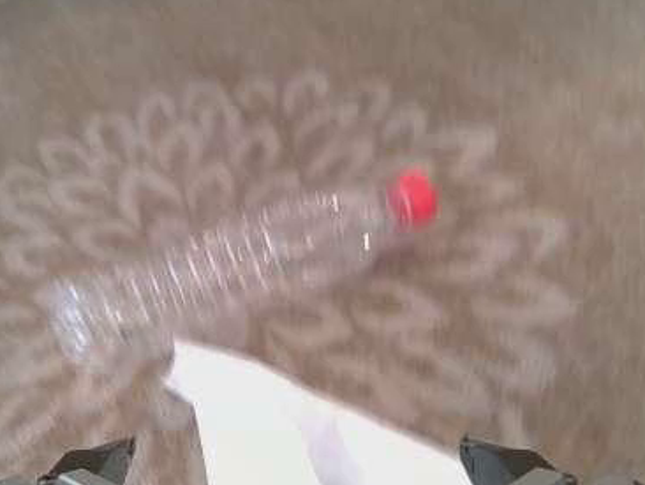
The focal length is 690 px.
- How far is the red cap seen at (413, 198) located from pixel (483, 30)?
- Approx. 9.8 inches.
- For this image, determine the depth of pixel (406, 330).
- Approx. 15.8 inches.
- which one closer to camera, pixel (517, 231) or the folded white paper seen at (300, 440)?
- The folded white paper seen at (300, 440).
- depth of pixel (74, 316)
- Approx. 14.0 inches.
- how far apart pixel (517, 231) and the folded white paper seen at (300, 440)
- Approx. 7.8 inches.
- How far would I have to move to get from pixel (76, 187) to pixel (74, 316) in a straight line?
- Approx. 7.6 inches.
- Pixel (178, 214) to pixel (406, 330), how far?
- Approx. 7.4 inches.
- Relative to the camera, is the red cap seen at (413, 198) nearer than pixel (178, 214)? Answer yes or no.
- Yes.
